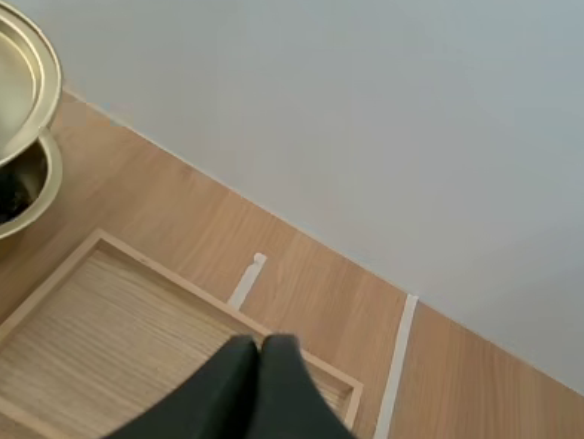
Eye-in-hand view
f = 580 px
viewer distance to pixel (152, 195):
56.1 cm
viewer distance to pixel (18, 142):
36.7 cm
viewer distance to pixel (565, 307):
56.2 cm
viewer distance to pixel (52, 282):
43.7 cm
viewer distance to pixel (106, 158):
56.9 cm
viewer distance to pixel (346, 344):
54.0 cm
